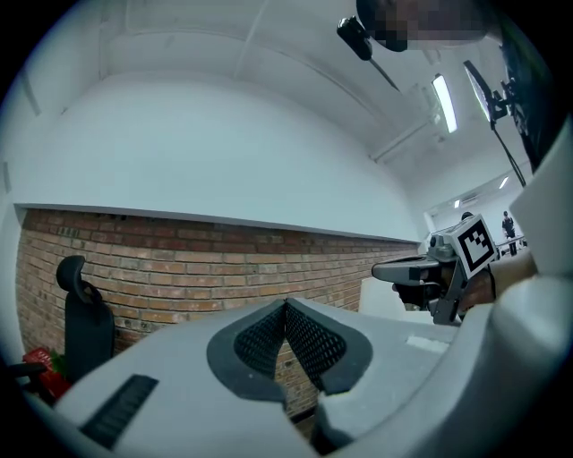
Quick one: pixel column 174, row 148 or pixel column 326, row 292, which is farther out from the camera?
pixel column 326, row 292
Of pixel column 298, row 326 and pixel column 338, row 200, is the latter farther from the camera?
yes
does pixel column 312, row 146 exceed 30 in in distance from the camera
yes
If I'm looking through this camera, how far away is pixel column 274, row 296? In inches, please.
28.6
What's the distance to pixel column 370, row 312 from the camera position? In inches, please.
18.1
